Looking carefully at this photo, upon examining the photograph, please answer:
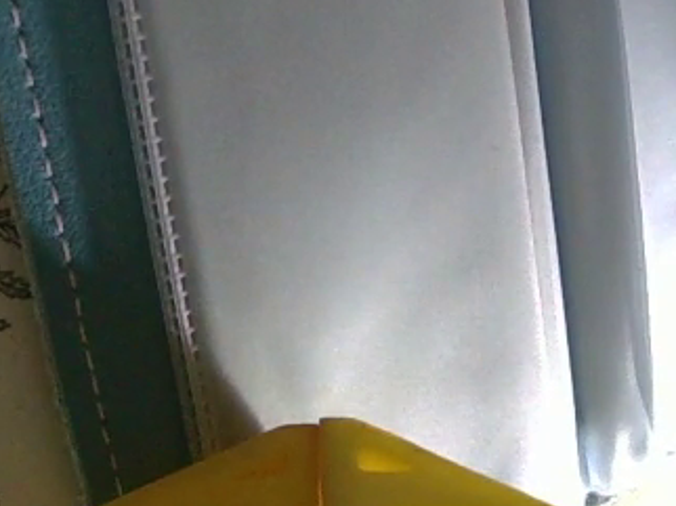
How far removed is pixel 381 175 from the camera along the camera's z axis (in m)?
0.10

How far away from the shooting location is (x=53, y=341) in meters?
0.09

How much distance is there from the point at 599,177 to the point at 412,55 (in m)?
0.04

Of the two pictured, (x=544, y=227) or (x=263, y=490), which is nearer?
(x=263, y=490)

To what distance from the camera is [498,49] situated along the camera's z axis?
0.11 m

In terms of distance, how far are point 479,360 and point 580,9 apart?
5.2 centimetres

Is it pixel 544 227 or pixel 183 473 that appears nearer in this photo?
pixel 183 473

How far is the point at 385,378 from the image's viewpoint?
106 mm

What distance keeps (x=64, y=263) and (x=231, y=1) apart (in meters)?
0.03

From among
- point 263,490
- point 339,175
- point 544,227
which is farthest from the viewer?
point 544,227

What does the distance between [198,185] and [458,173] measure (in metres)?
0.04

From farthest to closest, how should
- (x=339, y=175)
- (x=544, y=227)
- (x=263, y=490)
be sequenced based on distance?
(x=544, y=227) > (x=339, y=175) > (x=263, y=490)

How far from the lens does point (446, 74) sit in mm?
106

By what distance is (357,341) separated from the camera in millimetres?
103

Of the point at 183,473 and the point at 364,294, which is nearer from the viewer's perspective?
the point at 183,473

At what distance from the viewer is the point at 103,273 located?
0.09 m

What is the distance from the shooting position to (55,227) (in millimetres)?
83

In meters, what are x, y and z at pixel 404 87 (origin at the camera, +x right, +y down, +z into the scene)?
(0.008, -0.021, 0.102)

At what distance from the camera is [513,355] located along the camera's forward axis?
0.12 meters

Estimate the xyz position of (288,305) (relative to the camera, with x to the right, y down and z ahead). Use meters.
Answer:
(-0.006, 0.006, 0.097)

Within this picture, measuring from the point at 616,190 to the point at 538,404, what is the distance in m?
0.03

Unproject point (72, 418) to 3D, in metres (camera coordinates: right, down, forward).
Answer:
(-0.028, 0.018, 0.088)

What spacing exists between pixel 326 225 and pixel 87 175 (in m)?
0.03
